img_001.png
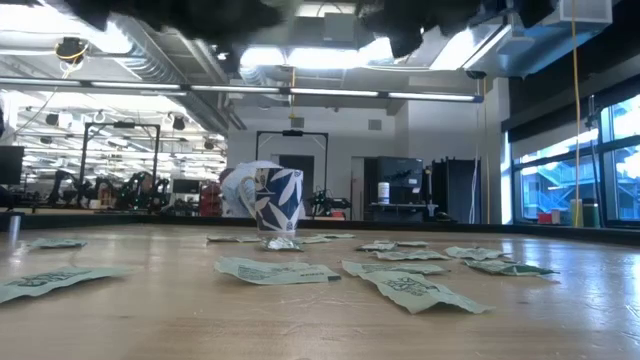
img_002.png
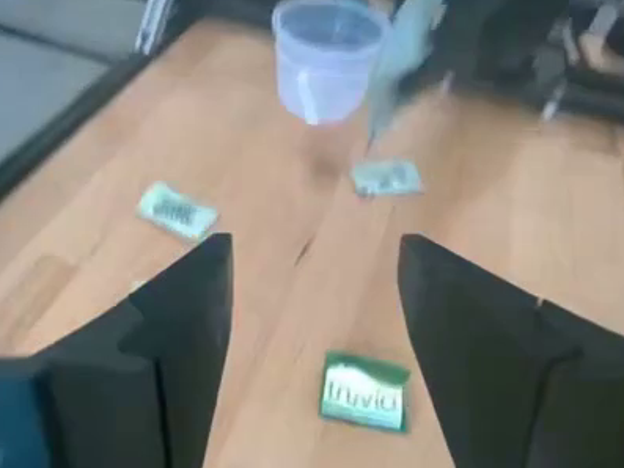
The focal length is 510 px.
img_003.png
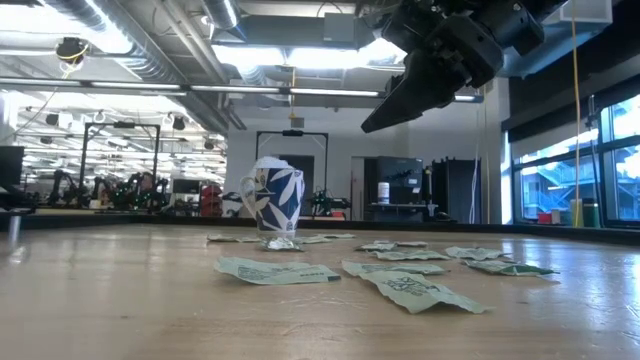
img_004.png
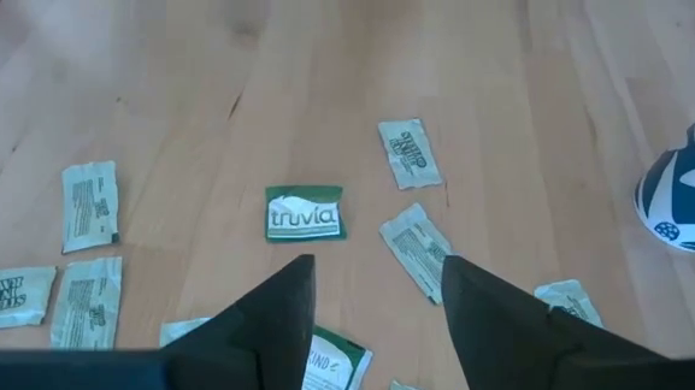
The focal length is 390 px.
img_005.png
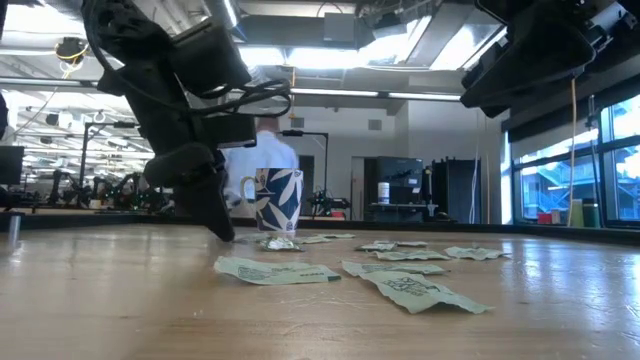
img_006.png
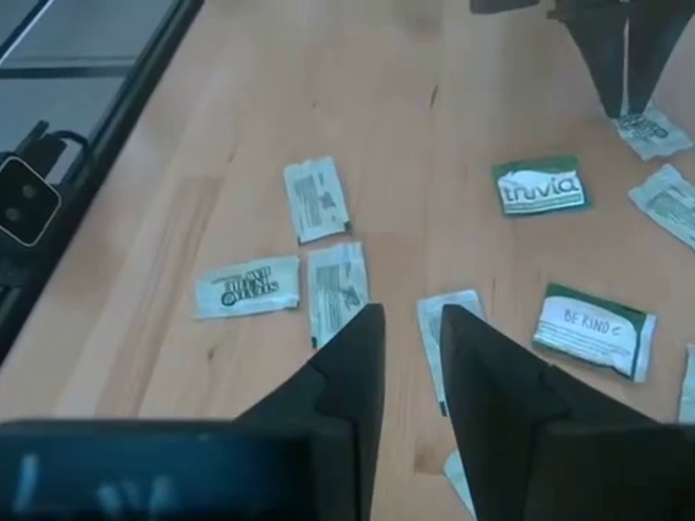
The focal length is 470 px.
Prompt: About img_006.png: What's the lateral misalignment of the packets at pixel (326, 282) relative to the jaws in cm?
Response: Left: 3 cm

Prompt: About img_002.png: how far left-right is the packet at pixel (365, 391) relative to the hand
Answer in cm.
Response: Right: 5 cm

